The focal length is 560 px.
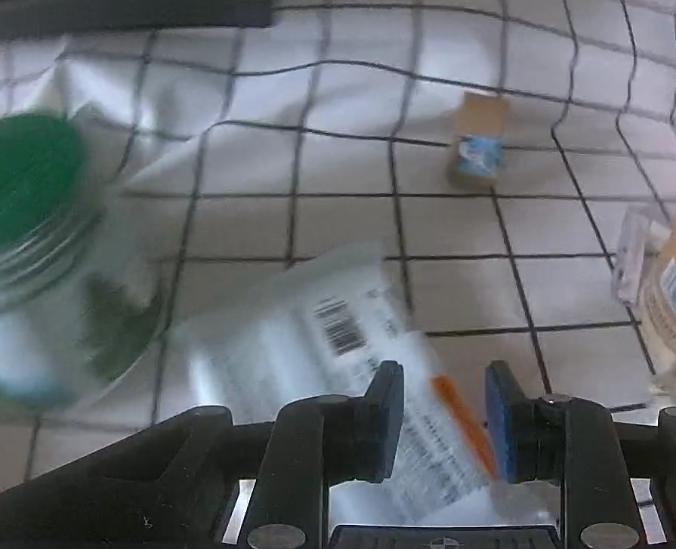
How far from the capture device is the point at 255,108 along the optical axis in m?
0.269

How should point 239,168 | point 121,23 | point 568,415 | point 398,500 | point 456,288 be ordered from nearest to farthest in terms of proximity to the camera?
point 568,415 < point 398,500 < point 121,23 < point 456,288 < point 239,168

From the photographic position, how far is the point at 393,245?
0.245m

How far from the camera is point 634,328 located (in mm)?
214

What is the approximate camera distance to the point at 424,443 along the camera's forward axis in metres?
0.182

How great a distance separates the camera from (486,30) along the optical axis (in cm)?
26.3

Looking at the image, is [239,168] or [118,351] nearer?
[118,351]

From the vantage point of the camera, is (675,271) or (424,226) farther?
(424,226)

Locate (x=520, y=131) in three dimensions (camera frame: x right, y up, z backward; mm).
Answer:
(98, 78, -289)

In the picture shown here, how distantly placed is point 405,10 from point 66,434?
0.246 metres

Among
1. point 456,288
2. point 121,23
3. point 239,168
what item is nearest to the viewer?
point 121,23

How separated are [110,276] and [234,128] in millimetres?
120

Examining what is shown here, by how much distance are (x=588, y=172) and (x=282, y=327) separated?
0.618 ft

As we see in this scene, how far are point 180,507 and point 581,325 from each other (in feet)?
0.626

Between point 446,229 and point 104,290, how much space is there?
151 mm

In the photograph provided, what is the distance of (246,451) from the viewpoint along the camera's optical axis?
0.093 metres

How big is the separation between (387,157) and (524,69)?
8.7cm

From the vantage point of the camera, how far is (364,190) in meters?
0.267

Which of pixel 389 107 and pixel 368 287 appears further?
pixel 389 107

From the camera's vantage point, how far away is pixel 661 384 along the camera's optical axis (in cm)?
19.5

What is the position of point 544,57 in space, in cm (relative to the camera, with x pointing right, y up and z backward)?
(10.8, 11.7, -27.3)

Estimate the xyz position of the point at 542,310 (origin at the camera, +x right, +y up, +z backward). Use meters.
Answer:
(0.084, -0.016, -0.222)

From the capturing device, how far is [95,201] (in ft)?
0.528
